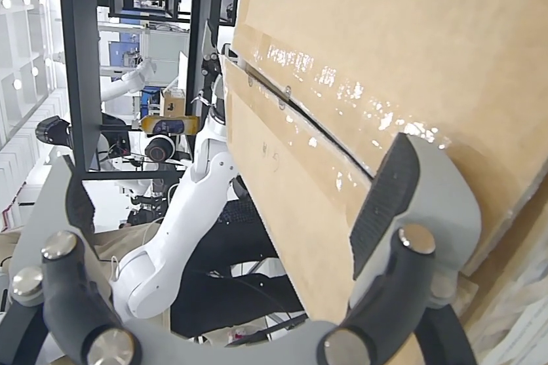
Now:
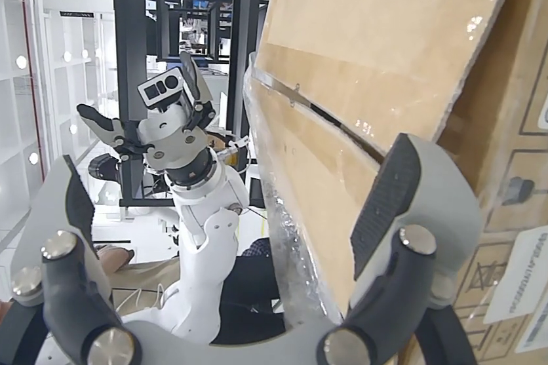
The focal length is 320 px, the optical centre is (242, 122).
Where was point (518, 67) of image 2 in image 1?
out of view
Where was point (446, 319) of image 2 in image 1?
on the gripper
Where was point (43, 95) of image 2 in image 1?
out of view
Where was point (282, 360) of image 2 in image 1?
on the gripper
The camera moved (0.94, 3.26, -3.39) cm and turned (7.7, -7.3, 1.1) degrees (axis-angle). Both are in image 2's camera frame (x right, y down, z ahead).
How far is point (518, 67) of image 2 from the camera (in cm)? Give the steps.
Same point in image 1: out of view, so can't triangulate
Depth ≈ 9.6 cm
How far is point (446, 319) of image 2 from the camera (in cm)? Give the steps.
Same point in image 1: it moves with the camera, so can't triangulate
Depth ≈ 7.6 cm
